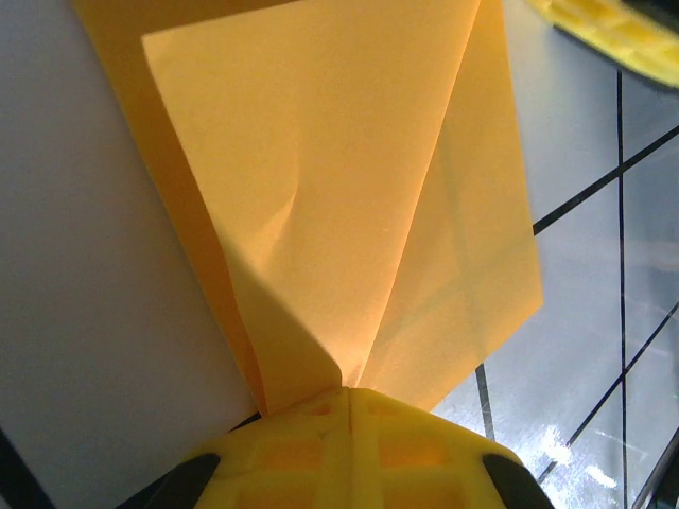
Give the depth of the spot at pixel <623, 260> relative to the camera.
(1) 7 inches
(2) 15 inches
1
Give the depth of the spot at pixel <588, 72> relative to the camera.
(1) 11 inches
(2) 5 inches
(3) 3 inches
2
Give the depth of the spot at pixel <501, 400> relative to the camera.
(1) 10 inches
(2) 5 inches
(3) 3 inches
2
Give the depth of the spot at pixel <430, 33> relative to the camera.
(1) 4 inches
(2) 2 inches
1
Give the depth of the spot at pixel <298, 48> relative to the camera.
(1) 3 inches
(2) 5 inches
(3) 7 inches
1
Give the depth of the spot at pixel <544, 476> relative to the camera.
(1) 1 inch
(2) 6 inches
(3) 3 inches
2
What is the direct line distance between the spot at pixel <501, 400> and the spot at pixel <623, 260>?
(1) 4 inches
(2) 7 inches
1
